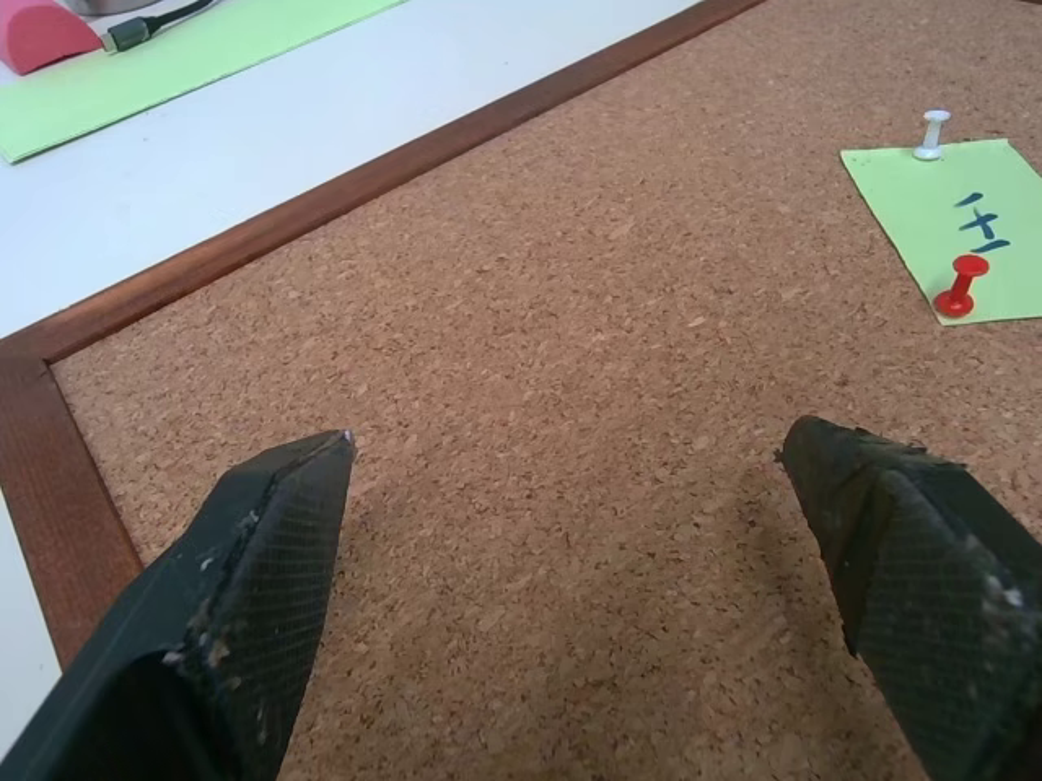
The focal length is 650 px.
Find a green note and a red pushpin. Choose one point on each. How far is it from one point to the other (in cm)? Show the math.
Green note: at (914, 196), depth: about 18.2 cm
Red pushpin: at (953, 301), depth: about 15.0 cm
Difference in the image plane: about 3.6 cm
Depth difference = 18.2 - 15.0 = 3.2 cm
Straight-line distance = sqrt(difference in the image plane^2 + depth difference^2) = sqrt(3.6^2 + 3.2^2) = 4.8 cm
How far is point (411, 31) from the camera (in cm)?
32.3
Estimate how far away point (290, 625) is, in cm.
7.6
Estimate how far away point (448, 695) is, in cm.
10.8
